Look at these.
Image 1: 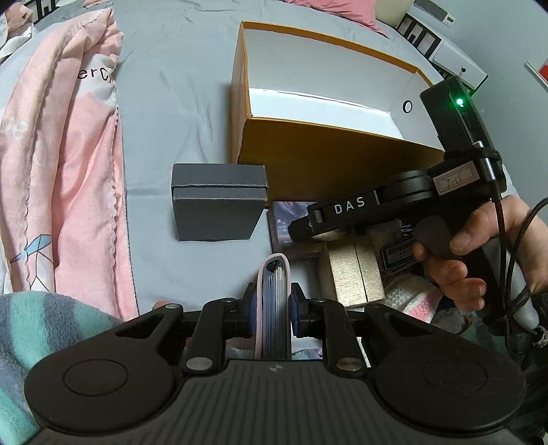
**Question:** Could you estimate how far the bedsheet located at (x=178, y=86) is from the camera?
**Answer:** ~0.329 m

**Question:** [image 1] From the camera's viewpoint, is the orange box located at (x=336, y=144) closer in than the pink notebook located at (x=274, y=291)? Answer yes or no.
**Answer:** No

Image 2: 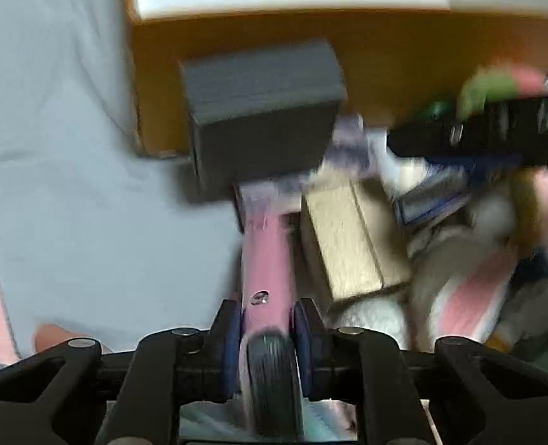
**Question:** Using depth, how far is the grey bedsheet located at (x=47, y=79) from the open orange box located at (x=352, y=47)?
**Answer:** ~0.214 m

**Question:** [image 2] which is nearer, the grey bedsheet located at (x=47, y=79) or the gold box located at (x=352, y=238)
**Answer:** The gold box

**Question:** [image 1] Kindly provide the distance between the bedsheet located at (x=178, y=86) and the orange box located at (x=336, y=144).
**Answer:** ~0.286 m

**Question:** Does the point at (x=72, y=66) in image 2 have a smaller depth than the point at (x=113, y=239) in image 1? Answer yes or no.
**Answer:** No

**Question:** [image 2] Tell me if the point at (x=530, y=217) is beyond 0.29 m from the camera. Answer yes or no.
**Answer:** No

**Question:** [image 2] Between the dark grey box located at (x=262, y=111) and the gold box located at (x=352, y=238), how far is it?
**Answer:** ~0.078 m

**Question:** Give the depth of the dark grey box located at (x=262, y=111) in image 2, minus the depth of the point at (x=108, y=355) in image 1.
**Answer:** 0.158 m

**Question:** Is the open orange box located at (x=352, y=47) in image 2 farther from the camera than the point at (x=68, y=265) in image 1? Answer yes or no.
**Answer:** Yes

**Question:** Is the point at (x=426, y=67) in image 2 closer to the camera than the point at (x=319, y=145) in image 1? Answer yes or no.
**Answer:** No

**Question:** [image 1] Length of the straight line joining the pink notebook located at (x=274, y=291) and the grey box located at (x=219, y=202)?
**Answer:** ~0.083 m

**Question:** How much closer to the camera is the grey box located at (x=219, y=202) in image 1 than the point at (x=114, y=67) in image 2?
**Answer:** 0.130 m

